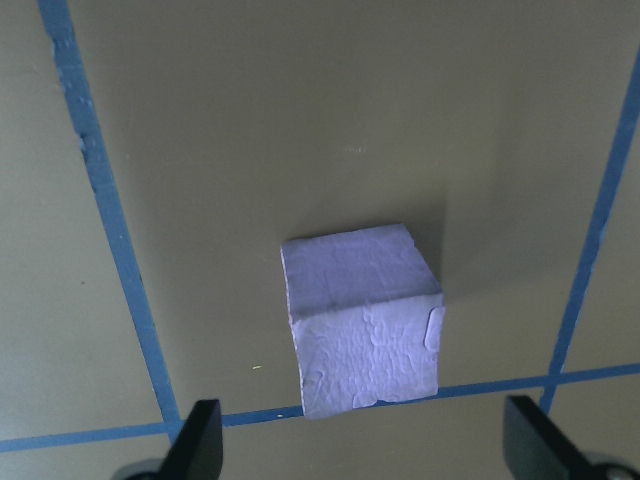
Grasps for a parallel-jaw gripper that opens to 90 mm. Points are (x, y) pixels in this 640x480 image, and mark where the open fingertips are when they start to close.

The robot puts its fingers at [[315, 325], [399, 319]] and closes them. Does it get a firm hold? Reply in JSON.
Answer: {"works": false, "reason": "too_narrow"}

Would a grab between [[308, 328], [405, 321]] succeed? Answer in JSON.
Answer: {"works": false, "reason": "too_narrow"}

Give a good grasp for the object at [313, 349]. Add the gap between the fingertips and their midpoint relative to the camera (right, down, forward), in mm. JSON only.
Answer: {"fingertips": [[268, 328], [445, 299]], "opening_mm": 82, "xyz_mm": [15, 35, 209]}

